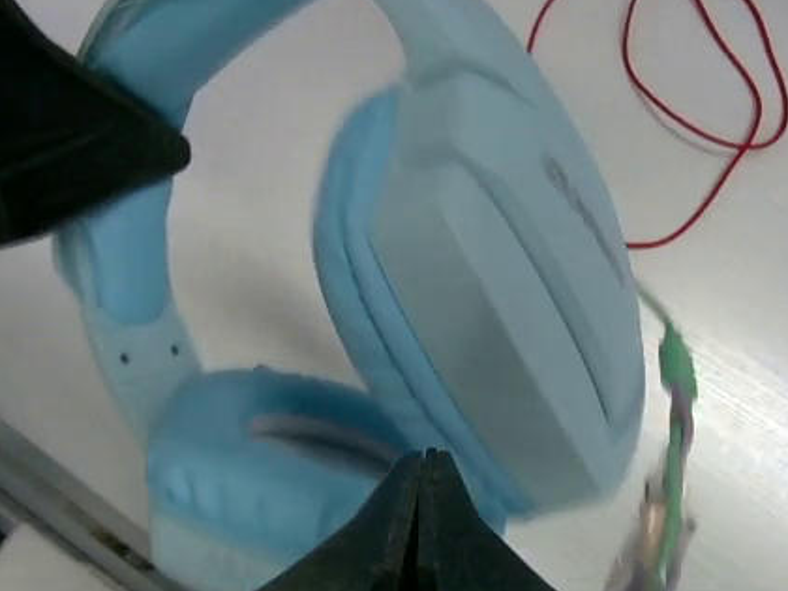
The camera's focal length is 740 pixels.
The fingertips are 269 millimeters off the table.
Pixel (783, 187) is 0 millimeters above the table.
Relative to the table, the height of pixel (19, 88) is 236 millimeters.
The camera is 419 millimeters above the table.
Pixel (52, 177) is 213 millimeters above the table.
